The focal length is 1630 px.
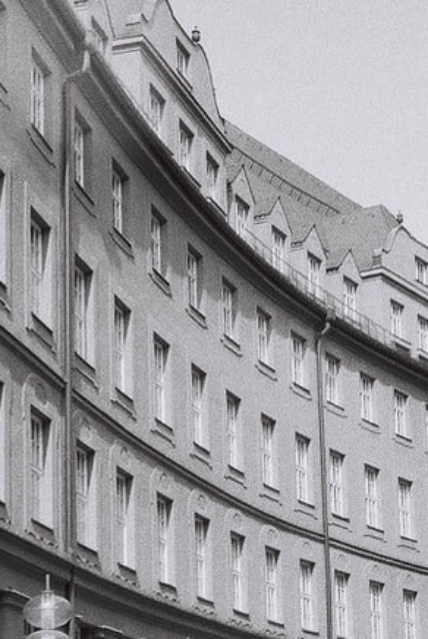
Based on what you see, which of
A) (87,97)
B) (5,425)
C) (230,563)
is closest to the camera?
(5,425)

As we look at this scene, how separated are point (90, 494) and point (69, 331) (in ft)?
10.8

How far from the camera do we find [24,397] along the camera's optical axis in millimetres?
28212

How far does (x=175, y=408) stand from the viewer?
37.3 m

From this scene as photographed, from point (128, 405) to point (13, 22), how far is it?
8488 millimetres

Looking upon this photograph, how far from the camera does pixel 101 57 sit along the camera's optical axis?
1319 inches

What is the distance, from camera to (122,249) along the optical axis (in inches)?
1362

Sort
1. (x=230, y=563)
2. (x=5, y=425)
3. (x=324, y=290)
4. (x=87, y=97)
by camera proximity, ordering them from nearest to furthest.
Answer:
(x=5, y=425), (x=87, y=97), (x=230, y=563), (x=324, y=290)

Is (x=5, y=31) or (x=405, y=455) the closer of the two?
(x=5, y=31)

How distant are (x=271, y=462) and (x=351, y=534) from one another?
4.99m

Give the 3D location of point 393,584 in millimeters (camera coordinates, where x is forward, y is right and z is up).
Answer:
(49097, 5486, -8065)

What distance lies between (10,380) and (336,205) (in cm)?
3365

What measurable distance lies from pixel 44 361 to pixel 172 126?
12.7 m

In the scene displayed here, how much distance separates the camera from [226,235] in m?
40.7

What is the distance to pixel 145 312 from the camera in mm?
35834

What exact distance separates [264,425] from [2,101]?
16.9m

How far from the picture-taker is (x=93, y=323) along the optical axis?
32605 millimetres

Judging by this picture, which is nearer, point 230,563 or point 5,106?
point 5,106

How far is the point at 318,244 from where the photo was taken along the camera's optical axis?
166 ft

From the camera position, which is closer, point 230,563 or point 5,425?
point 5,425

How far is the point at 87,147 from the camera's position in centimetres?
3362

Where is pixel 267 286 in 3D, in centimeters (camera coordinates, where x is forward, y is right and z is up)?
(4411, 145, 88)

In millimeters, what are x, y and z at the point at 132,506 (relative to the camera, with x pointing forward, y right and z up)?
(33936, -1709, -3910)
